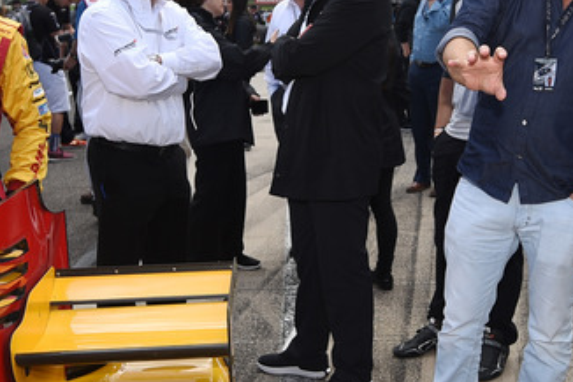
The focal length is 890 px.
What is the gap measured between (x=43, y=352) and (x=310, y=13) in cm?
251

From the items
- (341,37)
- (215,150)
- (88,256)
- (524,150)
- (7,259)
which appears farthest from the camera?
(88,256)

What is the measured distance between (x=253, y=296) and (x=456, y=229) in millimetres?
2630

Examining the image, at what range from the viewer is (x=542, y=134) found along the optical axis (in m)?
2.99

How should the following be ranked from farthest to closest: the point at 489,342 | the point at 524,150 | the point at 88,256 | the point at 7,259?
the point at 88,256 → the point at 489,342 → the point at 524,150 → the point at 7,259

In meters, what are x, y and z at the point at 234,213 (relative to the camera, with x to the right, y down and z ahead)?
(-0.32, 0.14, 5.48)

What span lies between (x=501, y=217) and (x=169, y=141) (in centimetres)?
181

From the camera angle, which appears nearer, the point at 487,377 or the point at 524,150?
the point at 524,150

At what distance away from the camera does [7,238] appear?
1.88 meters

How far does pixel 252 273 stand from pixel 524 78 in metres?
3.45

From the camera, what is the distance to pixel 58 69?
449 inches

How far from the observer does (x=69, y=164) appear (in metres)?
10.8

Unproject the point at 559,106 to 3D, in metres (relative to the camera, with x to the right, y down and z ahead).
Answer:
(0.89, -0.28, 2.97)

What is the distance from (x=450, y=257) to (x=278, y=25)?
417 cm

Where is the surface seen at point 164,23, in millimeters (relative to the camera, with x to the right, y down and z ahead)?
(-611, -829, 4423)

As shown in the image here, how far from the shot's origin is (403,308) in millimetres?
5315

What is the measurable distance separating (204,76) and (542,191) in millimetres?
2018

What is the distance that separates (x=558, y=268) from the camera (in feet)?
10.0

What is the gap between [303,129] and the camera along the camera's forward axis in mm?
3884

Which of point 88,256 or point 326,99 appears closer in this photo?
point 326,99

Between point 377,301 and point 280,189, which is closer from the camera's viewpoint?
point 280,189

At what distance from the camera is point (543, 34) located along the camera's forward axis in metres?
3.01

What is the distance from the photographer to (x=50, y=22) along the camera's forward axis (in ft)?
36.0
